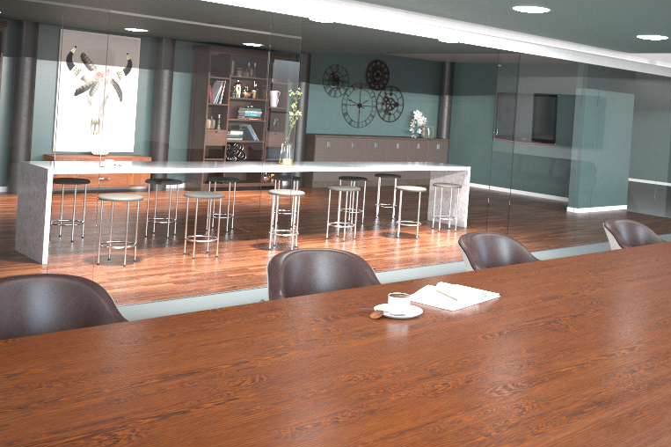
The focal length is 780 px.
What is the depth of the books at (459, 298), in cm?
256.8
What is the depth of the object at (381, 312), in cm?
228.9
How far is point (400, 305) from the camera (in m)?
2.294
